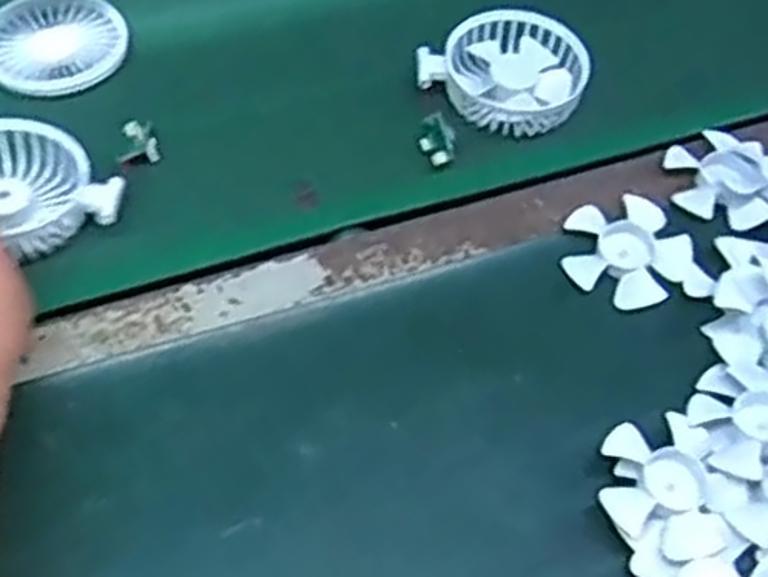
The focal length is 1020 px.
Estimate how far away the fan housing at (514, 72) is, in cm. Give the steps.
Edges: (416, 72), (591, 72)
Real size ≈ 11.4 cm
Apparent size = 591 − 416 = 175 px
Distance = focal length × real size / apparent size = 1020 × 11.4 / 175 = 66.4 cm
